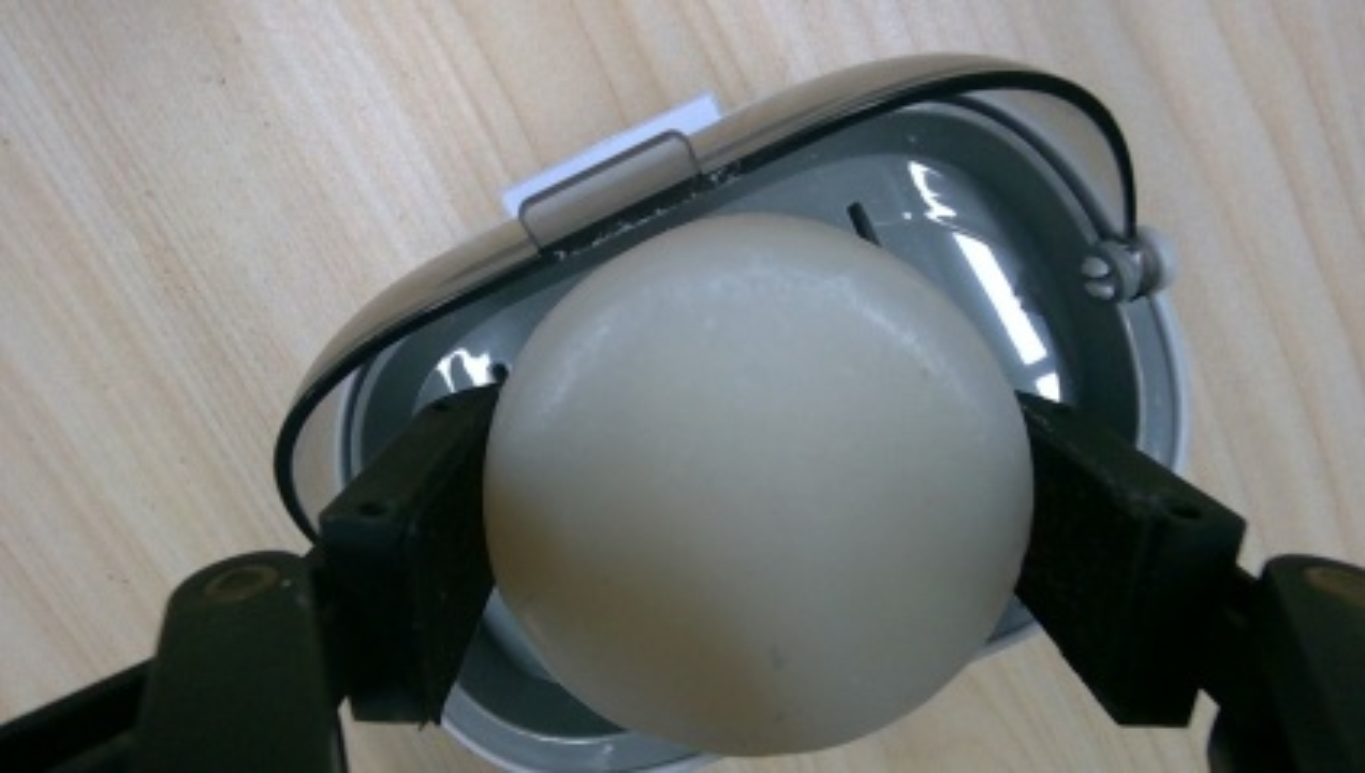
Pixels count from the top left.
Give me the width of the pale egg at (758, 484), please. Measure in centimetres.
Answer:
Measured across, the pale egg at (758, 484) comes to 6.2 cm.
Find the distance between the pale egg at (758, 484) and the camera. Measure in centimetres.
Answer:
The pale egg at (758, 484) has a depth from the camera of 7.5 cm.
